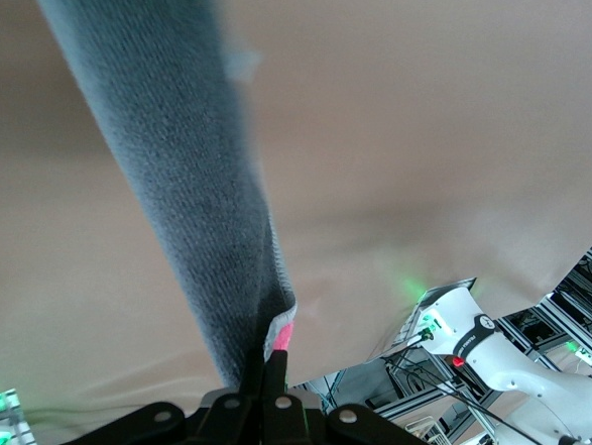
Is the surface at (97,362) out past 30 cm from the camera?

yes

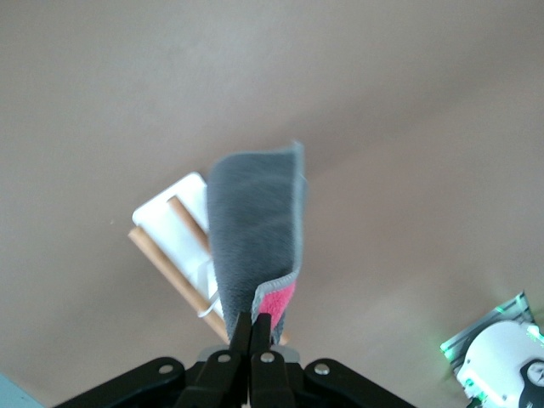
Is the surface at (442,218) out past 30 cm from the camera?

yes

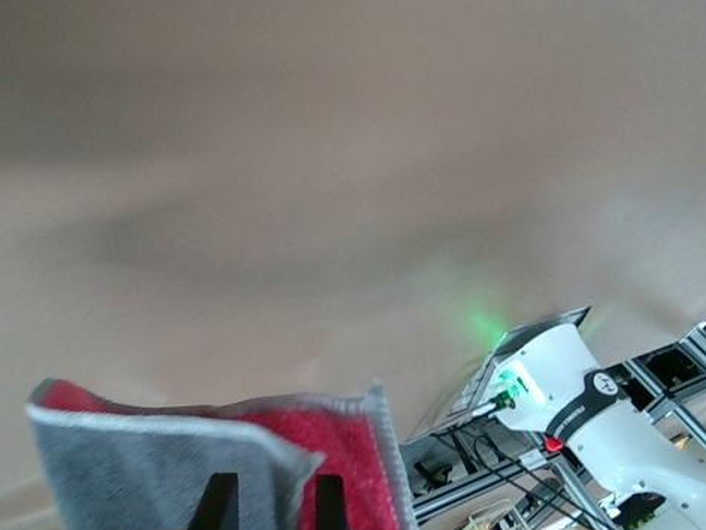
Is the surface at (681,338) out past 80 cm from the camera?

yes

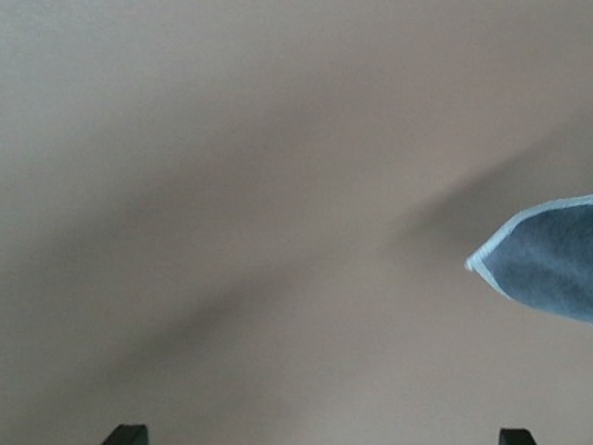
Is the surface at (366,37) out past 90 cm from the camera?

no

